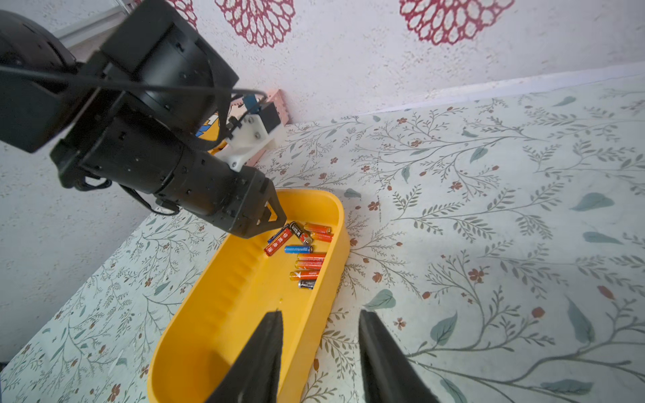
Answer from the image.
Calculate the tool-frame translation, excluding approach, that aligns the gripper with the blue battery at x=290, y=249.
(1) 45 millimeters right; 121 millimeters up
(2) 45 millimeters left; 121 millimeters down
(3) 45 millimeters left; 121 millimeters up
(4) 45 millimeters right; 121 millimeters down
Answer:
2
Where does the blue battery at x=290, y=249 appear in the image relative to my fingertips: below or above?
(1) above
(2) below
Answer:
1
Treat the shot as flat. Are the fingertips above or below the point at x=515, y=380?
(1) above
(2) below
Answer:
1
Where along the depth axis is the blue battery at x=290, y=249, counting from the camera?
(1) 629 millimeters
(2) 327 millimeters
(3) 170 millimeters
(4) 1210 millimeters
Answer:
2
